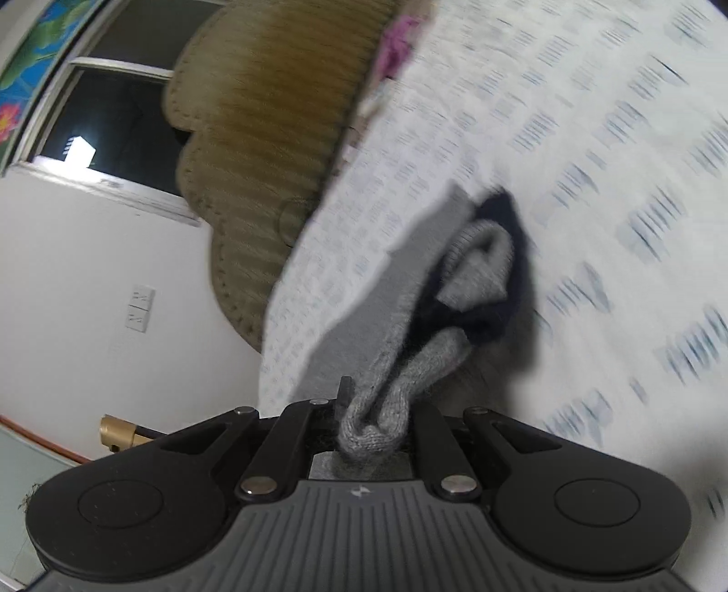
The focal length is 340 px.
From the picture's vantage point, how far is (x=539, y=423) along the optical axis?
0.16 meters

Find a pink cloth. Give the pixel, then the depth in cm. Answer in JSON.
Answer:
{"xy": [396, 46], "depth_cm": 74.2}

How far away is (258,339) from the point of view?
3.976ft

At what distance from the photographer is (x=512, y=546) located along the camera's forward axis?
0.04 metres

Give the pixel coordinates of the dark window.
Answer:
[114,119]

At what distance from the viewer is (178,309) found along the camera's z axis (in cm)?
113.9

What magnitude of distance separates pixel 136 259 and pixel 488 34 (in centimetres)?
128.4

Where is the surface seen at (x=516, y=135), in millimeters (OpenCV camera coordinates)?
(132, -144, 241)

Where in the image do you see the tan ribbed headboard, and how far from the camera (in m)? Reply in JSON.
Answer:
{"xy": [264, 150], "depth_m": 1.145}

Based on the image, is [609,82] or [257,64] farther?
[257,64]

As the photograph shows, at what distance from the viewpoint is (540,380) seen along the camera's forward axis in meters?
0.17

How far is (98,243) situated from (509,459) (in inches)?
56.71

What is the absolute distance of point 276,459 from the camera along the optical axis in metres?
0.06

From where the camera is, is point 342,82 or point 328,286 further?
point 342,82

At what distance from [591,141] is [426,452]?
219mm

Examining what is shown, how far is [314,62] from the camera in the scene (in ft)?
3.81

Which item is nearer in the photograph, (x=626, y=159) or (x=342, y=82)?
(x=626, y=159)

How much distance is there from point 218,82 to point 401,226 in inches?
46.53

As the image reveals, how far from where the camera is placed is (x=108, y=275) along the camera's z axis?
103.7 centimetres

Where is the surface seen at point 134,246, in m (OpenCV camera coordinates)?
(-0.862, -0.222, 1.070)
